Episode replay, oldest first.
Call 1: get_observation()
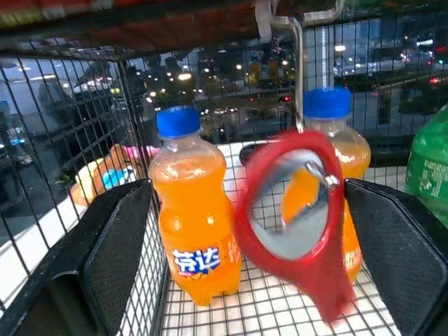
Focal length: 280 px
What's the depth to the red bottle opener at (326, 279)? 10.9 cm
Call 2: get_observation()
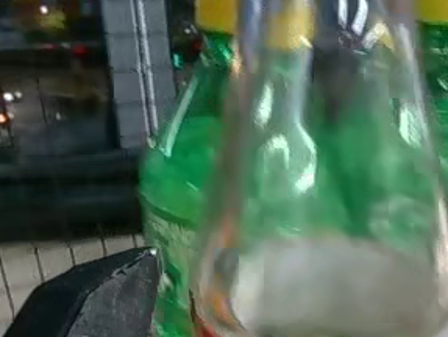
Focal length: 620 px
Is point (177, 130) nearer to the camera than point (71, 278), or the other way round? point (71, 278)
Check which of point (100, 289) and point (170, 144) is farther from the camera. point (170, 144)
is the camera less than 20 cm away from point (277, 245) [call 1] yes
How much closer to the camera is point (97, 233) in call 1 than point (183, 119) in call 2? 13.3 cm
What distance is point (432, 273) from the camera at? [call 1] 6.0 cm
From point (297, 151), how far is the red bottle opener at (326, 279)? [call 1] 5.4 cm
